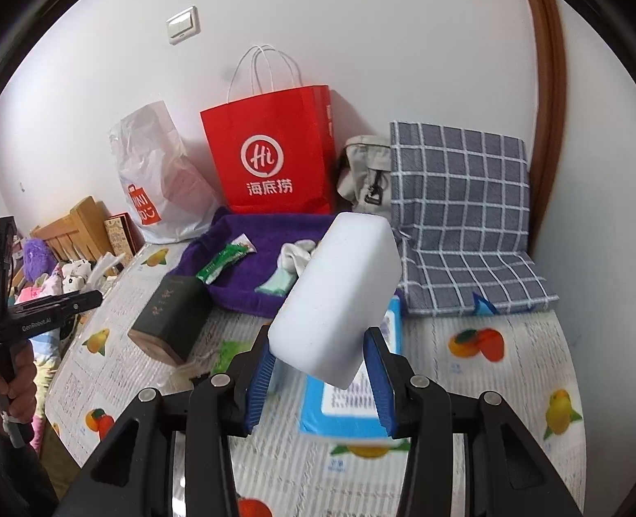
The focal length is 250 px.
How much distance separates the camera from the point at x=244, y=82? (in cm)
43.7
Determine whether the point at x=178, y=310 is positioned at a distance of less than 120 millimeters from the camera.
no
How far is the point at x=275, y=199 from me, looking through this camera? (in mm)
489
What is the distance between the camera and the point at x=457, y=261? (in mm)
366
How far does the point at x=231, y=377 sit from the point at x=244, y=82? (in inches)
22.6
